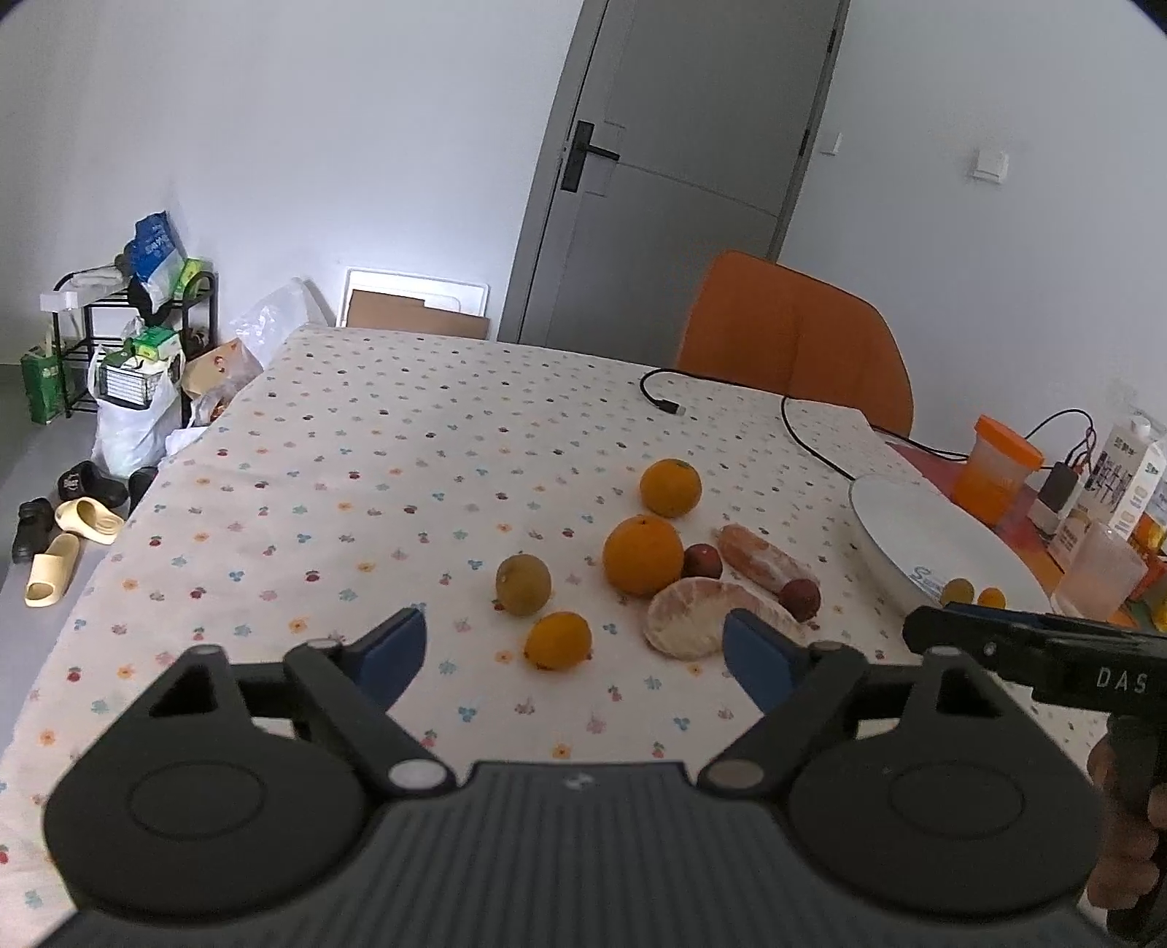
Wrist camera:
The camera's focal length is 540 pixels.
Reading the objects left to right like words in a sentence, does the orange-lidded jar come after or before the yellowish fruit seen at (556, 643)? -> after
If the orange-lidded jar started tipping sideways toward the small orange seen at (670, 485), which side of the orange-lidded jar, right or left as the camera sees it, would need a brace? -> left
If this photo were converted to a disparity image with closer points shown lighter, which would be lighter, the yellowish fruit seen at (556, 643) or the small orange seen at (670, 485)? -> the yellowish fruit
